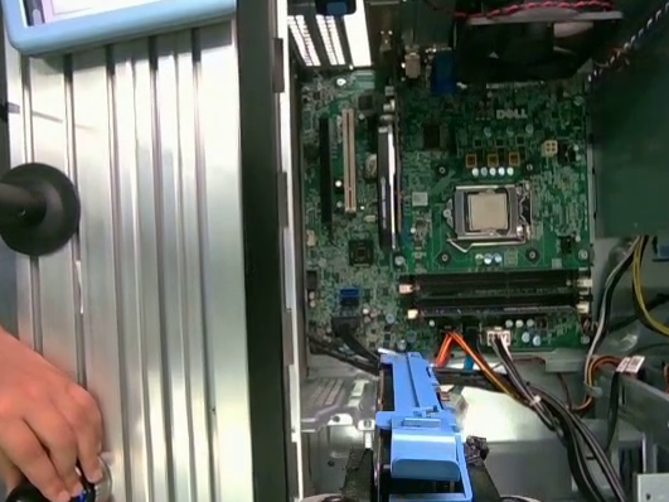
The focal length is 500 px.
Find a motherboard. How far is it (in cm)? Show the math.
Pixel: (449, 207)
Edges: (445, 95), (448, 327)
Span in pixels = √((448 − 445)² + (327 − 95)²) = 232 px
Physical span ≈ 19.8 cm
Distance from the camera = focal length × physical span ÷ span in pixels = 500 × 19.8 ÷ 232 = 42.7 cm
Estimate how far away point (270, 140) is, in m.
0.273
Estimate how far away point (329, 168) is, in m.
0.425
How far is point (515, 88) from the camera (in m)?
0.424
